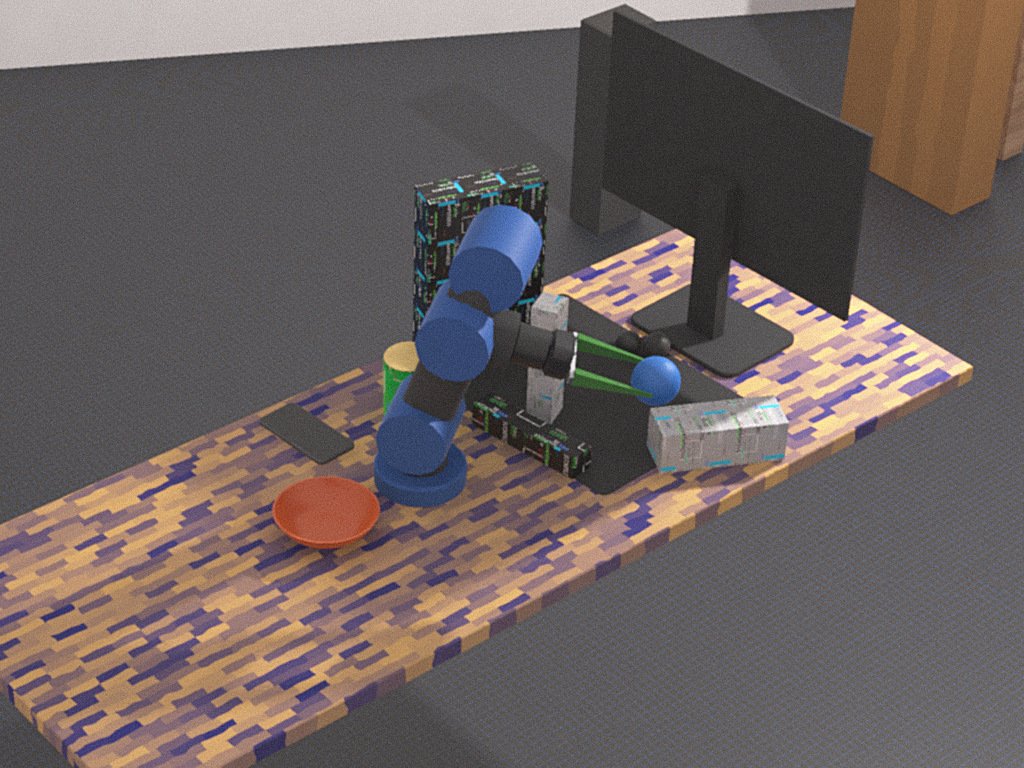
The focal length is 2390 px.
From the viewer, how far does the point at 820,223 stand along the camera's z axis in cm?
347.1

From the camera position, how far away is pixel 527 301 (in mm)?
3619

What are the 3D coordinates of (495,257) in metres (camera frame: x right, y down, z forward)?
(-0.021, -0.164, 3.097)

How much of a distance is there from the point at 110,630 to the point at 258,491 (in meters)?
0.346

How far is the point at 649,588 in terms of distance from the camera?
4.538 m

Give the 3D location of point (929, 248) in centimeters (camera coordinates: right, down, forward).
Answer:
(97.4, -31.6, 557.5)

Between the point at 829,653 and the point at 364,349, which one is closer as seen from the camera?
the point at 829,653

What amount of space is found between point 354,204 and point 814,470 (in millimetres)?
1398

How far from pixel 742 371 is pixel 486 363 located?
0.641 m

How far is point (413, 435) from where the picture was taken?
329.5 centimetres

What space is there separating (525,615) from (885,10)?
2823 mm

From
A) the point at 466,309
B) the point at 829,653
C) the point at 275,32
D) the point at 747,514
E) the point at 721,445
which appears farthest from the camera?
the point at 275,32

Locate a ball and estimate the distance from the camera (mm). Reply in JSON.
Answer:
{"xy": [656, 380], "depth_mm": 3180}

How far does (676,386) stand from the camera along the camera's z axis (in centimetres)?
319.5

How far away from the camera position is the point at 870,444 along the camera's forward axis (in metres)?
4.938

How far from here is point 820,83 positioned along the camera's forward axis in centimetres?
622.2

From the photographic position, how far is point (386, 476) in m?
3.357

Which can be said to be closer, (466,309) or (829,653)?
(466,309)
